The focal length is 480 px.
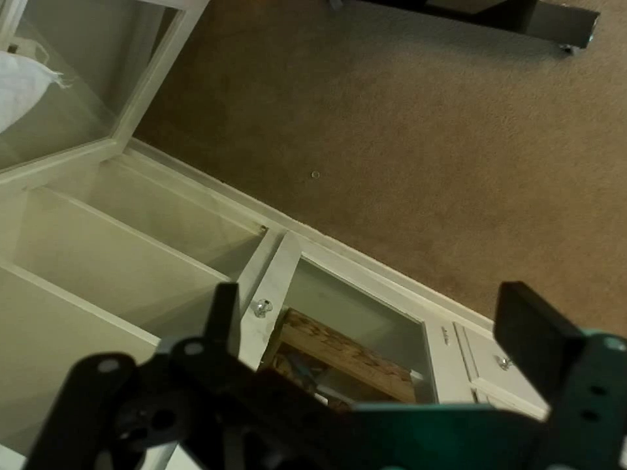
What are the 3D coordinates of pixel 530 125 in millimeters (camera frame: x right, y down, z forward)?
(549, -279, 1265)

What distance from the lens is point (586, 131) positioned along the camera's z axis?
1.255 meters

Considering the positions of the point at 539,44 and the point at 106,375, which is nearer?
the point at 106,375

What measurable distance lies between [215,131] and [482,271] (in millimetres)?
863

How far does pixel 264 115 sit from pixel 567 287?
0.973m

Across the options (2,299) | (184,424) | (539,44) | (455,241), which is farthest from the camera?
(455,241)

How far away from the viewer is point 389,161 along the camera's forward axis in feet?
4.381

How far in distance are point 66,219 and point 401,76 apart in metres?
0.894

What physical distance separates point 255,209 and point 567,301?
92.4cm

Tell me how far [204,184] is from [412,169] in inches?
23.33

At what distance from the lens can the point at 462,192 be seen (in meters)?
1.339

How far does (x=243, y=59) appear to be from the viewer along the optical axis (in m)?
1.295

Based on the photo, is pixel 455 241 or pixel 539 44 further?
pixel 455 241

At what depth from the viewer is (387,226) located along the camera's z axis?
4.581 ft

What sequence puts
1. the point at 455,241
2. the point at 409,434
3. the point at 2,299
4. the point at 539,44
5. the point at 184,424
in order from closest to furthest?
1. the point at 409,434
2. the point at 184,424
3. the point at 2,299
4. the point at 539,44
5. the point at 455,241

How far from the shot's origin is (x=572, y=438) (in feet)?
0.262

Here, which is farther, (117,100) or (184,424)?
(117,100)

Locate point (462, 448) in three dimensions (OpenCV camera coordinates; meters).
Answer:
(0.026, 0.038, 0.087)

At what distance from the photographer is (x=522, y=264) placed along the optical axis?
1382 mm

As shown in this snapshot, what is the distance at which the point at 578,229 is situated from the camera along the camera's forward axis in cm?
133.4

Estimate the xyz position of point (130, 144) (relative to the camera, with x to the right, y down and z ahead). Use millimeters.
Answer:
(-536, -266, 1375)

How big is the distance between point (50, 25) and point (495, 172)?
3.546ft

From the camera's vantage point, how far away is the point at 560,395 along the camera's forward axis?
94 mm
